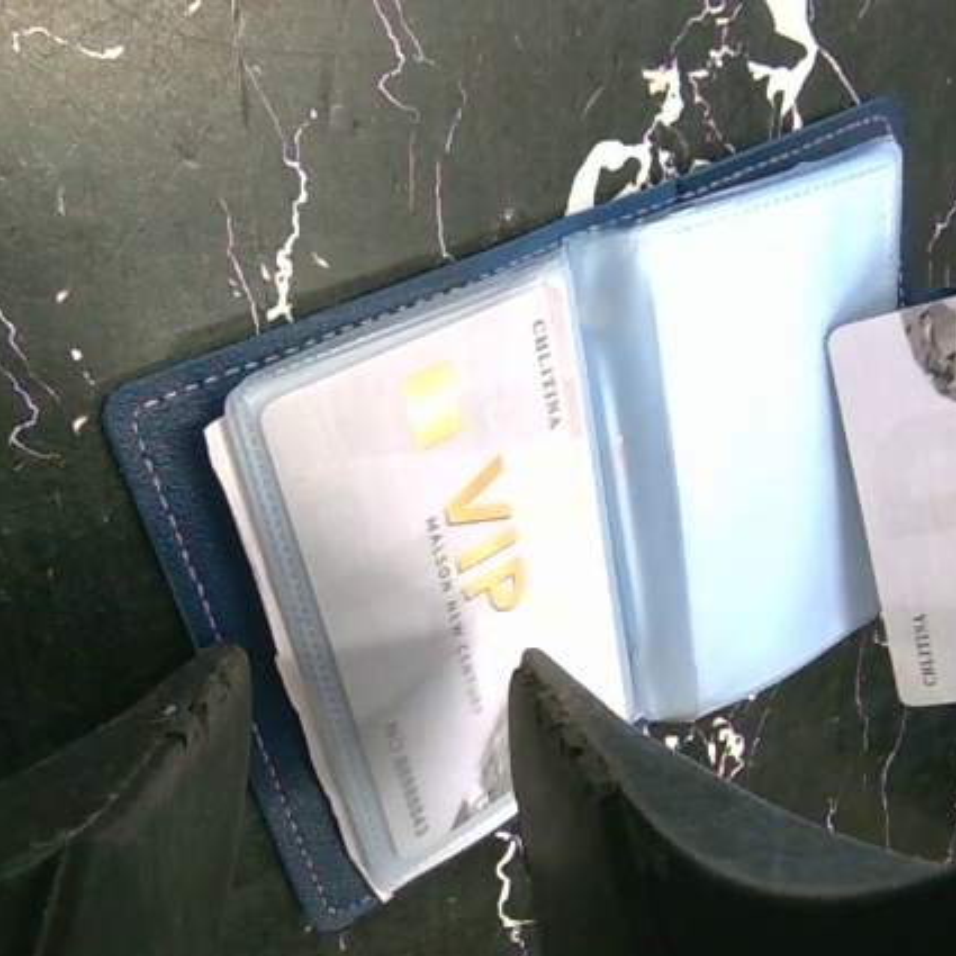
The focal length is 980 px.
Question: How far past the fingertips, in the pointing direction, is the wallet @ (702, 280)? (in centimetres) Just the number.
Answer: 5.3

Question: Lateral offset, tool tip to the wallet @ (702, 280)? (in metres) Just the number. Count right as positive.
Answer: 0.054

